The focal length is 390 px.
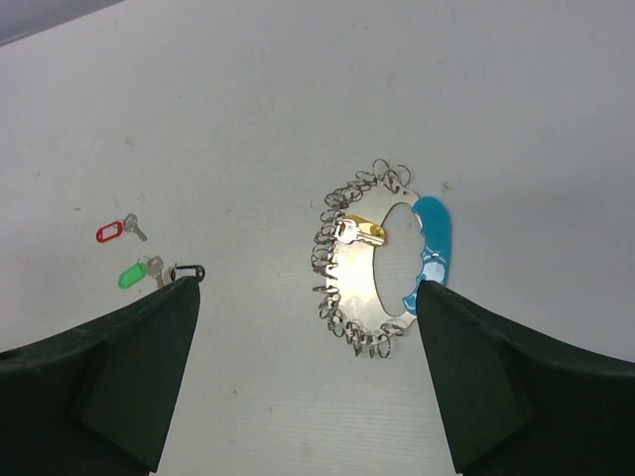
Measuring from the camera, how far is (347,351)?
391 millimetres

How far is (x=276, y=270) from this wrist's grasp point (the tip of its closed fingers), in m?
0.292

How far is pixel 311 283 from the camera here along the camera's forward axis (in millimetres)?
419

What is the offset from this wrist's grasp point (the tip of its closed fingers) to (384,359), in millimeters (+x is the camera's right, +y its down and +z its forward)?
(70, 100, 227)

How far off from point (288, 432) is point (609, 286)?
1.066 ft

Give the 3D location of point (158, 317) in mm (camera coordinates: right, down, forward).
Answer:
(-44, 23, 109)

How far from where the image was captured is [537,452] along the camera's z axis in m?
0.072

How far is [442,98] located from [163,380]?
38.9 centimetres

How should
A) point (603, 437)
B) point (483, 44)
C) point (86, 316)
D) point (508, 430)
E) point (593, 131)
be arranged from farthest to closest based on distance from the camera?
point (86, 316)
point (483, 44)
point (593, 131)
point (508, 430)
point (603, 437)

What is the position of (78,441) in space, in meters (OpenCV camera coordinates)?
(-0.044, 0.038, 0.072)

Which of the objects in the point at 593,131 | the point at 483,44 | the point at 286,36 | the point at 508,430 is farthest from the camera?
the point at 286,36

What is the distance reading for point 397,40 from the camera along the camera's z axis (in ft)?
1.439

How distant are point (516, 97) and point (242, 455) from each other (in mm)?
460

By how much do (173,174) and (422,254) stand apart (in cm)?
34.3

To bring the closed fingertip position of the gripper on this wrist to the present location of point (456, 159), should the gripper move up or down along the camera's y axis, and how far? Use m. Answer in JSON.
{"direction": "up", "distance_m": 0.096}

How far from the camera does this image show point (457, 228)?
1.229ft

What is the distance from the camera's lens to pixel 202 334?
1.500 ft

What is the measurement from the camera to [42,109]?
663 mm

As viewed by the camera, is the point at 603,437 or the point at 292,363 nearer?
the point at 603,437

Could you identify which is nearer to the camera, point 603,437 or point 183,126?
point 603,437

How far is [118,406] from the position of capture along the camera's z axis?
0.284ft

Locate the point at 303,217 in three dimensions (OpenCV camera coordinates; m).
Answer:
(-0.014, -0.021, 0.438)

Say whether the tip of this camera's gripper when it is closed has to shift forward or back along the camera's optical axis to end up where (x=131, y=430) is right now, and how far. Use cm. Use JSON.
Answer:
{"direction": "back", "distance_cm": 5.7}

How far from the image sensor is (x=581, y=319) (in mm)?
324

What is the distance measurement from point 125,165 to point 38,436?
22.26 inches

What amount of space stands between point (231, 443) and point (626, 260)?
1.363ft

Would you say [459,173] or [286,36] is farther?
[286,36]
